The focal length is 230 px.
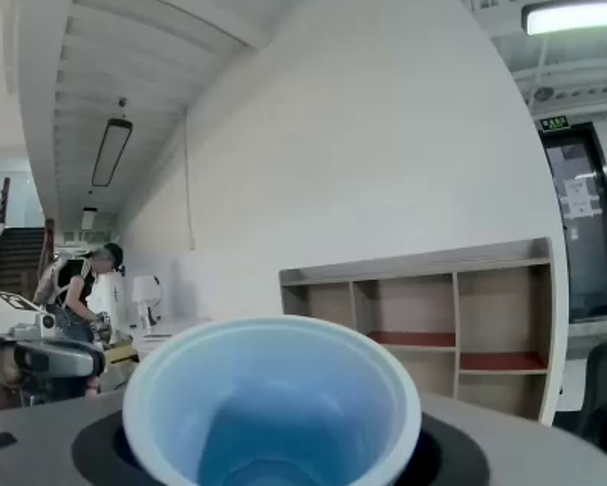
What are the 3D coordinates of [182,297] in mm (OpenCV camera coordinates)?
(-1050, 458, 1800)

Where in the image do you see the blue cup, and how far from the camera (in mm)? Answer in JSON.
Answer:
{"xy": [269, 414], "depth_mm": 90}

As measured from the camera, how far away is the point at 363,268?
2.746 feet

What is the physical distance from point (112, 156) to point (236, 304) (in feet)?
5.917

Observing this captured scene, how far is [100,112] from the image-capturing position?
1450 mm

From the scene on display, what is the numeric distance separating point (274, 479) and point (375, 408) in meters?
0.071

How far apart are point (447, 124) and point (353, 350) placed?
863 millimetres

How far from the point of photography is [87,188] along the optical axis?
2539 mm

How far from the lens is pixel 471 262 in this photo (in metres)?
0.618

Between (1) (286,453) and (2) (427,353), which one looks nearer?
(1) (286,453)

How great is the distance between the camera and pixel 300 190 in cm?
104.5

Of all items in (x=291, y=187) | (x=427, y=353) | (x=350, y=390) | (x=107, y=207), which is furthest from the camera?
(x=107, y=207)

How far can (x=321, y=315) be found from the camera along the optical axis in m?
0.947

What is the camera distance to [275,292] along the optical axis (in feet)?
3.675

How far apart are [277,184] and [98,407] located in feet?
3.727

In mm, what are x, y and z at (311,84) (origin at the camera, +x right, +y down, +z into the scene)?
(48, -761, 1019)

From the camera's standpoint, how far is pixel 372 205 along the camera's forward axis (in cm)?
84.1

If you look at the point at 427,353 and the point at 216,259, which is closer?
the point at 427,353
